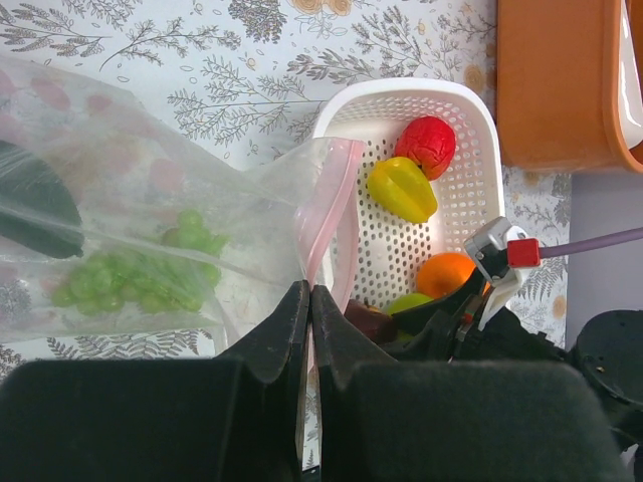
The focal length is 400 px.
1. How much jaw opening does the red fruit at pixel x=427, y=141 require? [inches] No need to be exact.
Measured across, the red fruit at pixel x=427, y=141 comes to 2in.
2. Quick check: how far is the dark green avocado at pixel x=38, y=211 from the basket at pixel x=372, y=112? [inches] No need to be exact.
The real-world distance between the dark green avocado at pixel x=38, y=211 and the basket at pixel x=372, y=112 is approximately 12in.
